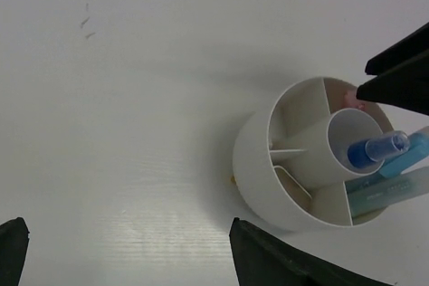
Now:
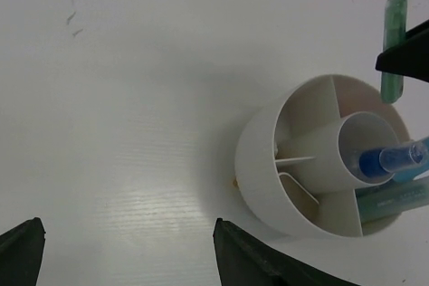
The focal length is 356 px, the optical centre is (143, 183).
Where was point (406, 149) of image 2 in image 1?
[389, 138]
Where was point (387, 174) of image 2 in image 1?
[374, 163]
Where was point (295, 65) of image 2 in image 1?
[290, 74]
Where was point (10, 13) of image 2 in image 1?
[27, 17]
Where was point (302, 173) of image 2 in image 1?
[296, 167]
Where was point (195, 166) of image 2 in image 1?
[194, 162]
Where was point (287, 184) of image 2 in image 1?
[282, 177]
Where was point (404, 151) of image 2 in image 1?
[387, 140]
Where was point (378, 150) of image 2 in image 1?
[364, 141]
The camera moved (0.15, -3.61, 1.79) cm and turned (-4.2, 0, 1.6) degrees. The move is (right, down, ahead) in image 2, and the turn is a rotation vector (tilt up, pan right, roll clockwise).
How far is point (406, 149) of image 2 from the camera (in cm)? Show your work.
In image 1: (389, 138)
Lens distortion: small
Without the rotation = (389, 138) rotated by (4.2, 0, -1.6) degrees = (390, 104)
Shift in y = 104 - 149 = -45 px
Pixels from centre = 104 - 183 = -79 px
Depth = (focal length × move down - pixels from centre × move ahead) / shift = (356 × (-3.61) - (-79) × 1.79) / (-45) = (-1285.16 - (-141.41)) / (-45) = -1143.75 / (-45) = 25.4 cm
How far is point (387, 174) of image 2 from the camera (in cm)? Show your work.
In image 1: (374, 163)
Lens distortion: small
Without the rotation = (374, 163) rotated by (4.2, 0, -1.6) degrees = (375, 130)
Shift in y = 130 - 174 = -44 px
Pixels from centre = 130 - 183 = -53 px
Depth = (focal length × move down - pixels from centre × move ahead) / shift = (356 × (-3.61) - (-53) × 1.79) / (-44) = (-1285.16 - (-94.87)) / (-44) = -1190.29 / (-44) = 27.1 cm
